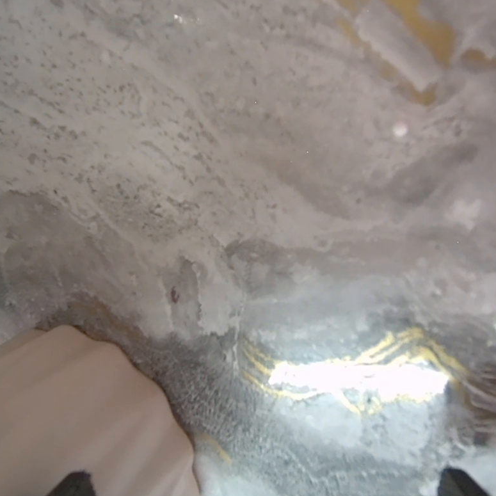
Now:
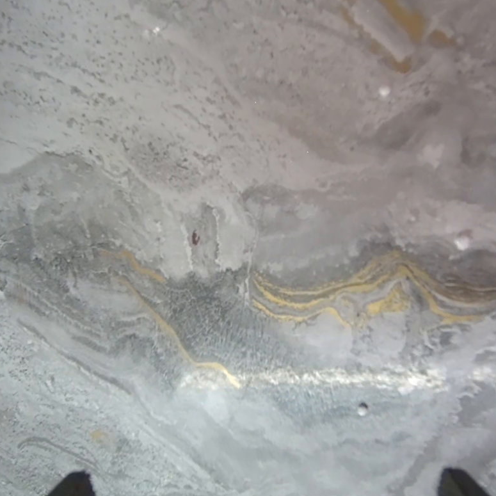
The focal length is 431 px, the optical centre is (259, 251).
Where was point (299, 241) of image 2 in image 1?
[294, 308]
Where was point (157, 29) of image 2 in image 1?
[118, 50]
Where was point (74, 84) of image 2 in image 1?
[33, 115]
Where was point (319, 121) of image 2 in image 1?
[315, 165]
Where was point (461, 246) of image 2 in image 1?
out of view
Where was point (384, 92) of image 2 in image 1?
[399, 130]
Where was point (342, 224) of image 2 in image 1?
[347, 292]
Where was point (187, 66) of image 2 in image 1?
[154, 95]
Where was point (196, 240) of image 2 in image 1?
[175, 298]
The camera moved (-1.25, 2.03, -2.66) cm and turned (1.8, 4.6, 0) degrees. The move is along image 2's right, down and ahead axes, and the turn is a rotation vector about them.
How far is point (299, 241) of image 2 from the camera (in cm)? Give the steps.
In image 1: (294, 308)
Lens distortion: small
Corrected for the turn = (294, 308) rotated by (-1.8, -4.6, 0) degrees = (259, 322)
Shift in y = 322 − 241 = 81 px
Pixels from centre = 322 − 251 = 71 px
Depth = (focal length × move down − pixels from centre × move ahead) / shift = (431 × 2.03 − 71 × (-2.66)) / 81 = (874.93 − (-188.86)) / 81 = 1063.79 / 81 = 13.1 cm
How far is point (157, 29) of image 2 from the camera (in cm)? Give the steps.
In image 1: (118, 50)
Lens distortion: small, but non-square pixels can throw off triangulation
Estimated depth ≈ 13.3 cm
